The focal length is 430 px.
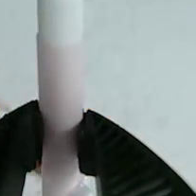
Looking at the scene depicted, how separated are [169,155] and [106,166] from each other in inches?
9.51

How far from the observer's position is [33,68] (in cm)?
31.3

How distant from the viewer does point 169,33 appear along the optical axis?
1.182 feet

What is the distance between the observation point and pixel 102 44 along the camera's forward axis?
0.336 metres

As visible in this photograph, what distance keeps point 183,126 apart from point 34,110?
0.777ft

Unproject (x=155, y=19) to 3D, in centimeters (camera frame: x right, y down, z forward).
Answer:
(4.9, -6.6, 35.7)

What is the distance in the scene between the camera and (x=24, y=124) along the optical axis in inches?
4.92

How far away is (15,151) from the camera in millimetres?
115

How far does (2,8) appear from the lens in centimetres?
30.9

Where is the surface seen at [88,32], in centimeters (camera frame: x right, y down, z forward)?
(-0.7, -5.1, 33.3)

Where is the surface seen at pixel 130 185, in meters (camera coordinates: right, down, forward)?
(0.007, 0.020, 0.103)

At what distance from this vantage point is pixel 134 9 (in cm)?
35.1

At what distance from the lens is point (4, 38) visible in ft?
1.009

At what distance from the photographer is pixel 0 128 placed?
0.403 ft
